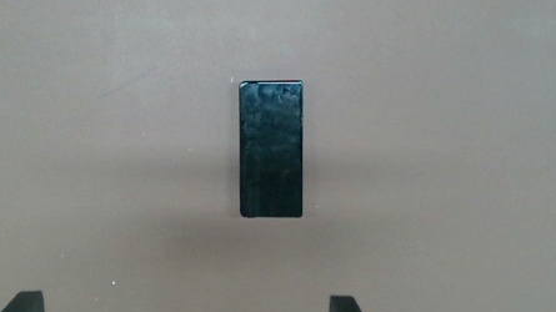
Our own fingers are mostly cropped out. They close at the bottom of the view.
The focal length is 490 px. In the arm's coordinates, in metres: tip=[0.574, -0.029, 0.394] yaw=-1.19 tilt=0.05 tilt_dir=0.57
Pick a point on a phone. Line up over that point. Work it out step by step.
Phone: at (270, 149)
Spot straight below the gripper: (213, 157)
Offset right in the image ≈ 0.066 m
Offset up in the image ≈ 0.010 m
Image right, in the arm's axes = (cos(yaw), sin(yaw)) = (cos(-1.19), sin(-1.19)) = (0.372, -0.928)
Image up, in the arm's axes = (-sin(yaw), cos(yaw)) = (0.928, 0.372)
Move = offset right × image right + offset up × image up = 0.066 × (0.372, -0.928) + 0.010 × (0.928, 0.372) = (0.034, -0.058) m
Target = tip + move = (0.574, -0.029) + (0.034, -0.058) = (0.608, -0.087) m
Distance to move = √(0.034² + (-0.058)²) = 0.067 m
Lined up already (within 0.02 m)? 0.067 ≥ 0.02, so no
